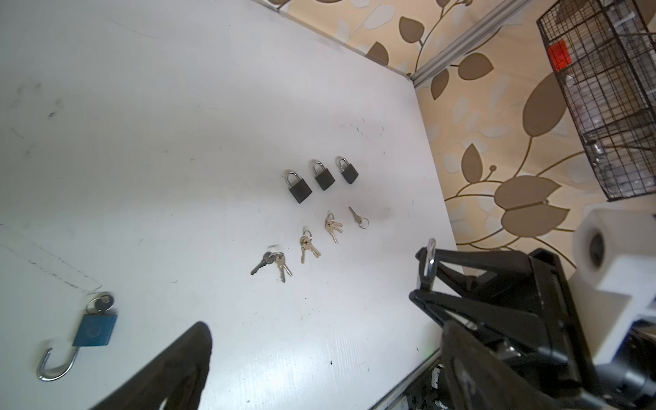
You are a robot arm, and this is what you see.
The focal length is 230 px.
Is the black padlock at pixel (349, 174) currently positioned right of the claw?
Yes.
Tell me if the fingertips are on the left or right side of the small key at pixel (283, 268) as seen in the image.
Right.
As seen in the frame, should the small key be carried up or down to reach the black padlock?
Up.
